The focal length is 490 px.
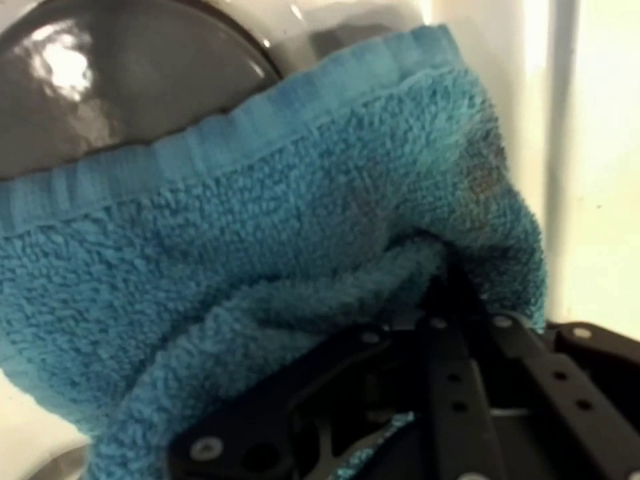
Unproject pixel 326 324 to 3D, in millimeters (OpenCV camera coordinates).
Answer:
(2, 23, 130)

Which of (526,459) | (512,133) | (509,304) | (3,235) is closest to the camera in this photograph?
(526,459)

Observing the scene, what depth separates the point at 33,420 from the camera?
0.195m

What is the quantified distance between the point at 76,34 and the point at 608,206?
18.0 centimetres

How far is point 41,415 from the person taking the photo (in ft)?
0.640

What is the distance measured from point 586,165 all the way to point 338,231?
10.3cm

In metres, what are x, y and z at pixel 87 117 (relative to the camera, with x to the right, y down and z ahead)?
(-0.054, -0.028, 0.117)

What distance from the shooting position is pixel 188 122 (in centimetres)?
12.2

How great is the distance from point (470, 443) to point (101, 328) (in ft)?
0.304

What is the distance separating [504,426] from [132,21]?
113mm

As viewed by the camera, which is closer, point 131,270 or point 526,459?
point 526,459

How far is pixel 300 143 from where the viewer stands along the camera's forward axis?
0.115 m

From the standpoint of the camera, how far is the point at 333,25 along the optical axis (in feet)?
0.449

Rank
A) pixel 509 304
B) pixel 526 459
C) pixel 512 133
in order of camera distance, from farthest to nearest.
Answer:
pixel 512 133 > pixel 509 304 > pixel 526 459

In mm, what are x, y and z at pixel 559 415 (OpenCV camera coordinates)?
(42, 31, 84)

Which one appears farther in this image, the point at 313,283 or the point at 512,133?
the point at 512,133

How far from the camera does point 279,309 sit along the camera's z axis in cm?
12.6

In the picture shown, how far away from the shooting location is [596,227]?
0.609 feet

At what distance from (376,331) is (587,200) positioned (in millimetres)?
110

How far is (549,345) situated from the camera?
118mm

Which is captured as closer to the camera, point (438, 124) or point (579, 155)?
point (438, 124)

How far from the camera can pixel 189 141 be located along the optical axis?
119 mm

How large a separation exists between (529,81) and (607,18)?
0.027 m
